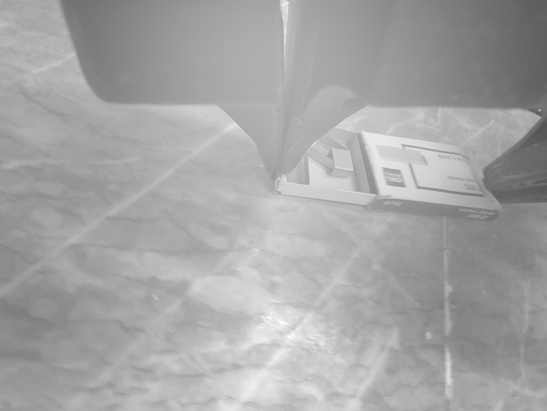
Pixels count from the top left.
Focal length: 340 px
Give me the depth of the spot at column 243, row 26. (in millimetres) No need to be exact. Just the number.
29
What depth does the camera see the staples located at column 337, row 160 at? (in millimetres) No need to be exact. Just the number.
152
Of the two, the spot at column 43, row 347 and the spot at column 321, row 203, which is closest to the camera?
spot at column 43, row 347
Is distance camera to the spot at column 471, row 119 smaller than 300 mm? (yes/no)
Yes
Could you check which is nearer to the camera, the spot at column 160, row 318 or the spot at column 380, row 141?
spot at column 160, row 318
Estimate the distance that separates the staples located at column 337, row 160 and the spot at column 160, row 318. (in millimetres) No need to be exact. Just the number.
98
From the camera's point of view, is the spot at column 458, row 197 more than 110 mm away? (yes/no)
Yes
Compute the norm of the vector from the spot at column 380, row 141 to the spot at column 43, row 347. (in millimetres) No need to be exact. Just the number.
156
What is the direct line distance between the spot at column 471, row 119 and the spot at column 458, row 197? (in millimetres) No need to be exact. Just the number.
92
